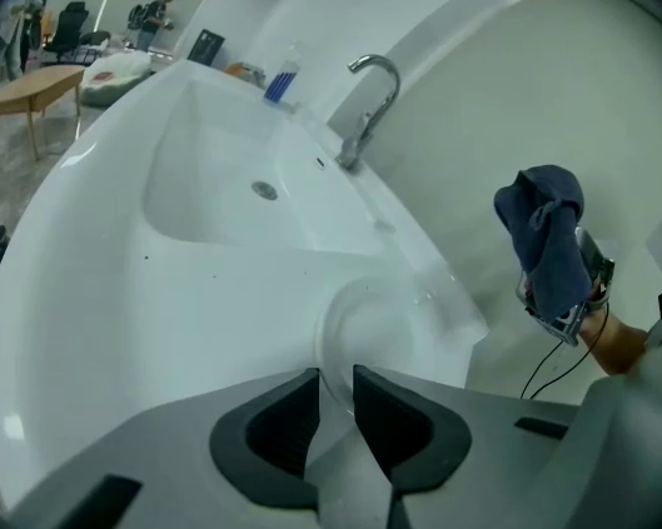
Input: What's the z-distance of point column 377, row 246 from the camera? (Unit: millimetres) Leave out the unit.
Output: 340
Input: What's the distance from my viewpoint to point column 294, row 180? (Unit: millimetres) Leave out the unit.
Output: 476
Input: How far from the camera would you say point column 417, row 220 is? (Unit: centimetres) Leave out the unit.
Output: 58.3
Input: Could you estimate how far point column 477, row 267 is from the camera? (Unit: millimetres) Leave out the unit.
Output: 473
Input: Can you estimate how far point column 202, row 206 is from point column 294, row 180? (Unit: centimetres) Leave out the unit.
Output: 24.9
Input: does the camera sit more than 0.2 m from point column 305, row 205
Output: yep
